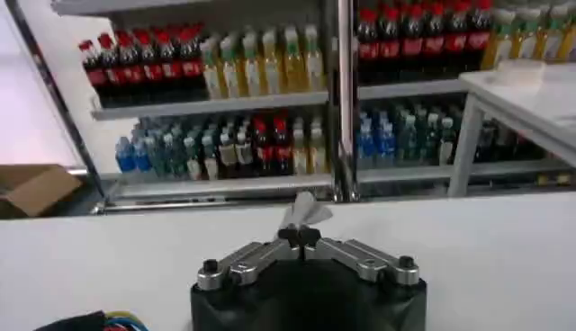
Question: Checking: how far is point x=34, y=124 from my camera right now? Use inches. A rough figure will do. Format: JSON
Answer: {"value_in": 73}

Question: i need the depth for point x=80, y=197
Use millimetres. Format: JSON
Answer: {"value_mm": 1884}

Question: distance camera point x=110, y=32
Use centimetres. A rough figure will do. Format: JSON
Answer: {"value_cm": 150}

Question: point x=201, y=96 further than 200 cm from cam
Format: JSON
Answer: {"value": false}

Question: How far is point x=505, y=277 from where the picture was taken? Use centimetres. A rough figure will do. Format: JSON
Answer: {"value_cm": 26}

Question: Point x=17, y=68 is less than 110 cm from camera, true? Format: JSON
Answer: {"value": false}

